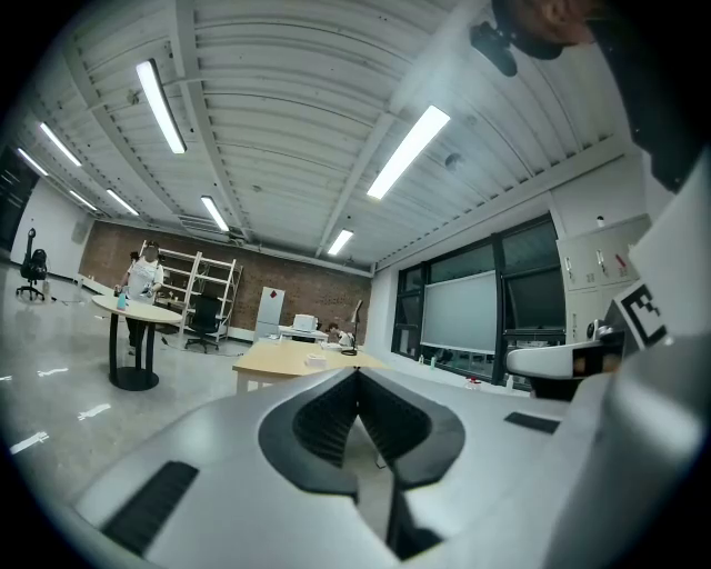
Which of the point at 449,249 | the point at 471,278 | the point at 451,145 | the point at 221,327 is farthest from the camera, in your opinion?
the point at 221,327

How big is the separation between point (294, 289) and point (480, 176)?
4699 mm

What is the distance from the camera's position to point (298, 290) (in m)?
4.644

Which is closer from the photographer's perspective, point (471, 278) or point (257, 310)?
point (471, 278)

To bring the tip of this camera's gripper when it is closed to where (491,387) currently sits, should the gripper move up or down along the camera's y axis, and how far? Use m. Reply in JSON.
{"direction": "down", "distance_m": 1.391}

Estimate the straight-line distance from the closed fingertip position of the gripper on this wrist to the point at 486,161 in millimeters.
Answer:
2405

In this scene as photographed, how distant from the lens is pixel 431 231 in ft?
9.877

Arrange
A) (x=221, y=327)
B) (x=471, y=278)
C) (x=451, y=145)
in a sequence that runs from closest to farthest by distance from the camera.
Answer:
(x=451, y=145)
(x=471, y=278)
(x=221, y=327)

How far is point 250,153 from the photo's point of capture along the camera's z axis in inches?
66.00

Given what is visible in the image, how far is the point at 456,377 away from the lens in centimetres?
221.5

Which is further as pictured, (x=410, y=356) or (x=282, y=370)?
(x=410, y=356)

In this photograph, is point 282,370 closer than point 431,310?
Yes

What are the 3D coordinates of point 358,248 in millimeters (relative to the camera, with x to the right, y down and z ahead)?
(108, -926, 4290)

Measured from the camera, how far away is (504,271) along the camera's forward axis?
201.8cm

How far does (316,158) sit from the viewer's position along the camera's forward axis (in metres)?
1.786

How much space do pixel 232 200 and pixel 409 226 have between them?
335.8 cm

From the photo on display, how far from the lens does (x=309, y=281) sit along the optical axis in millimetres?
4789

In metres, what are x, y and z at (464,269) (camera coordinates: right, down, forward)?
(2.068, -0.269, 2.789)

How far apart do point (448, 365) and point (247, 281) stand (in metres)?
5.154

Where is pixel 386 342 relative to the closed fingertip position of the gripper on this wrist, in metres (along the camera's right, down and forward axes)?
(0.805, 1.454, 3.980)

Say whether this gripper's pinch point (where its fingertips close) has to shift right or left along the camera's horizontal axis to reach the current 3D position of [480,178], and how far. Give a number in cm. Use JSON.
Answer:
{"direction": "right", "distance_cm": 156.9}

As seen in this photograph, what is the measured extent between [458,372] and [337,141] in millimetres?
3783

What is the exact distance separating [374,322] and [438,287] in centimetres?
215.9

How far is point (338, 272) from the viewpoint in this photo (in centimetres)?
514.3

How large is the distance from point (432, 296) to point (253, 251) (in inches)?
188.40

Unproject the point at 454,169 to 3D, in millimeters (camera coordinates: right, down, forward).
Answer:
(916, -1042, 1211)

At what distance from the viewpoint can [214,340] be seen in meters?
3.170
